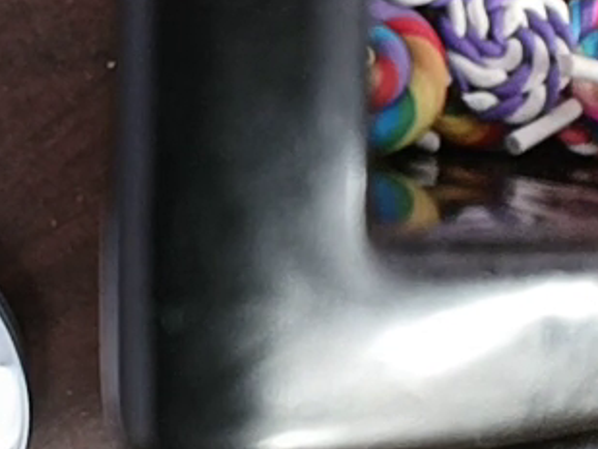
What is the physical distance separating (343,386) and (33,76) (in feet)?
0.38

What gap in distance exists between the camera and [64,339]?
0.14m

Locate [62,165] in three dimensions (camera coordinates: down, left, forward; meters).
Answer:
(-0.013, 0.051, 0.135)

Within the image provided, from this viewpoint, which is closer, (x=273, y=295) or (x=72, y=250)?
(x=273, y=295)

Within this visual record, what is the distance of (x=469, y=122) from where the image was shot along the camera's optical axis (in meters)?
0.10

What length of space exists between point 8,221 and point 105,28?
0.05 meters

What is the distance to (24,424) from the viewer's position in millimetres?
133

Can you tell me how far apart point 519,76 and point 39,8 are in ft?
0.32

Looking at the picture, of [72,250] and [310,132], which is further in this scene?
[72,250]

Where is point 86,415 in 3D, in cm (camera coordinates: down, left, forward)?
(4.6, 5.1, 14.7)

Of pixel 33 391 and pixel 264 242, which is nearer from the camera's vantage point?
pixel 264 242

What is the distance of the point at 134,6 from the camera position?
0.127 ft

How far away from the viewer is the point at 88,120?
0.443 feet

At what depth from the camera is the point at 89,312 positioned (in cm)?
14.3

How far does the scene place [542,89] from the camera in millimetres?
103

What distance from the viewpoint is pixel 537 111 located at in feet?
0.34

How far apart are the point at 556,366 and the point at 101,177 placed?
0.368ft

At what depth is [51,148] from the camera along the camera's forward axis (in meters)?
0.13

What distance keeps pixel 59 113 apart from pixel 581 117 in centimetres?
10.6

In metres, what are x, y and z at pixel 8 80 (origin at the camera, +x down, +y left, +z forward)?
(-0.032, 0.062, 0.129)
